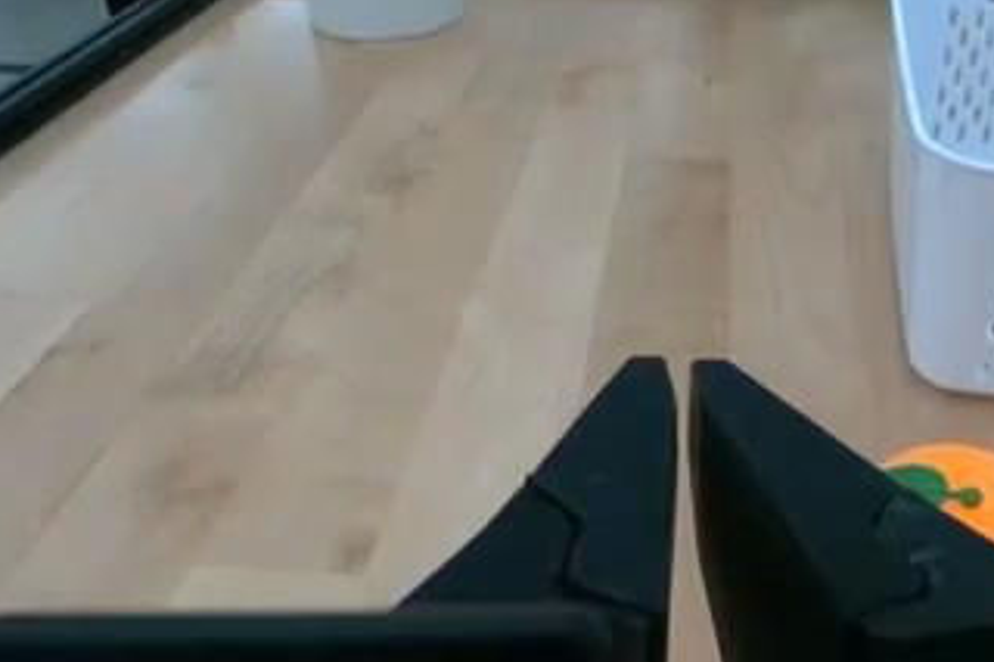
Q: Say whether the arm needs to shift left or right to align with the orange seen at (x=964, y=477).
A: Right.
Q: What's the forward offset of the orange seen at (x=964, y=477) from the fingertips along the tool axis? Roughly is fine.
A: 4 in.
